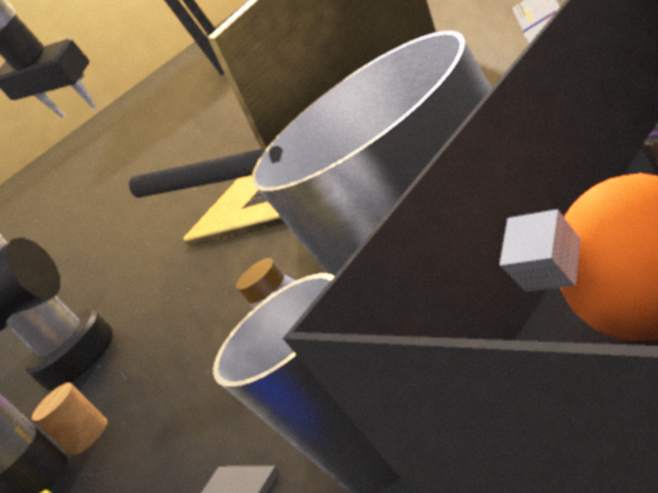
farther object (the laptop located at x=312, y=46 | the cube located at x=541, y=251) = The laptop.
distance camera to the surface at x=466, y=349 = 32 cm.
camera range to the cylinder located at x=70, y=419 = 77 cm.
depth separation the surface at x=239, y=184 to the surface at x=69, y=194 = 84 cm.
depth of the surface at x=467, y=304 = 49 cm.
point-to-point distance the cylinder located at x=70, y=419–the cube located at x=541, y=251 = 53 cm.
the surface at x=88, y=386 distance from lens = 91 cm.
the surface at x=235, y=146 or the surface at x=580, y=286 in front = The surface at x=580, y=286.
